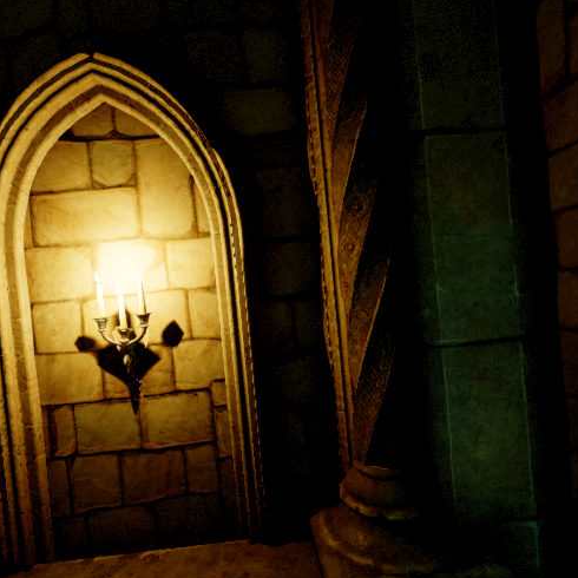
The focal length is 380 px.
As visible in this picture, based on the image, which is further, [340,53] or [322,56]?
[322,56]

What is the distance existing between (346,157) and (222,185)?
0.97 metres

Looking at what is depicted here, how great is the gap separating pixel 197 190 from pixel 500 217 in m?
2.28

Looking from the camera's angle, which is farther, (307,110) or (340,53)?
(307,110)

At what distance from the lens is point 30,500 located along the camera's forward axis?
2907 mm

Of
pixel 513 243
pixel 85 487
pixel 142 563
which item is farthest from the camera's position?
pixel 85 487

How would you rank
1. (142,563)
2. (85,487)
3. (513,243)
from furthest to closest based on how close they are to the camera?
(85,487), (142,563), (513,243)

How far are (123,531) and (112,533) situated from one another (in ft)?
0.30

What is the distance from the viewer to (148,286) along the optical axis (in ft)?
10.3

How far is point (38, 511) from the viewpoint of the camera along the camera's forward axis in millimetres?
2913

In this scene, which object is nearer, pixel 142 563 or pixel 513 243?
pixel 513 243

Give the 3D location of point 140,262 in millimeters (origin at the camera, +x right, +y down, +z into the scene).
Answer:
(-1261, -224, 3120)

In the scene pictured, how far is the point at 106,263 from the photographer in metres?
3.08

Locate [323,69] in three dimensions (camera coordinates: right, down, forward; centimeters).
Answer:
(25, -167, 294)

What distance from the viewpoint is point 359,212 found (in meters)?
2.71

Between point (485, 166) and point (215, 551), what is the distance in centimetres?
346

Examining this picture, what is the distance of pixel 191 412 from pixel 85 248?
65.0 inches

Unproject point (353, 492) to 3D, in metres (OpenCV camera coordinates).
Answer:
(0.46, 1.47, 2.73)

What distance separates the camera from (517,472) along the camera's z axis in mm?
2611

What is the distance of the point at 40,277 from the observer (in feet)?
9.91

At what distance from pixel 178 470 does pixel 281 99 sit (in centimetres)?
319

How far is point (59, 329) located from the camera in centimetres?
304

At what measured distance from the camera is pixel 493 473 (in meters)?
2.59
